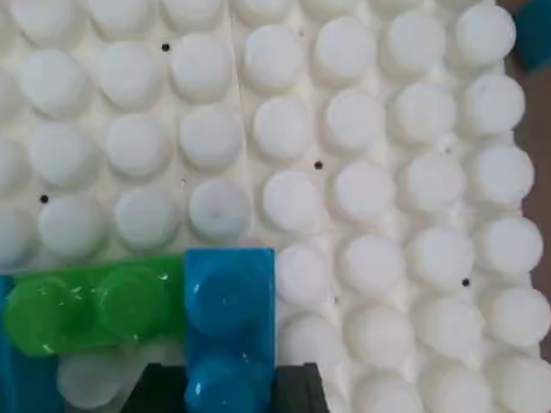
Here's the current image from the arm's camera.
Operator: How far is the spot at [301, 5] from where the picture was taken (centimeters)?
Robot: About 21.7 centimeters from the camera.
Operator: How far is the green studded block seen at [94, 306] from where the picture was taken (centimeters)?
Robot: About 15.9 centimeters from the camera.
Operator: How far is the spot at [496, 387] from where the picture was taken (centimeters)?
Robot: About 20.5 centimeters from the camera.
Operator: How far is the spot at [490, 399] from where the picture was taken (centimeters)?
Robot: About 20.1 centimeters from the camera.
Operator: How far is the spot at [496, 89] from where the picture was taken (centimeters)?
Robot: About 21.0 centimeters from the camera.
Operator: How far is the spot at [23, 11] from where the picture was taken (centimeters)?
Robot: About 19.6 centimeters from the camera.
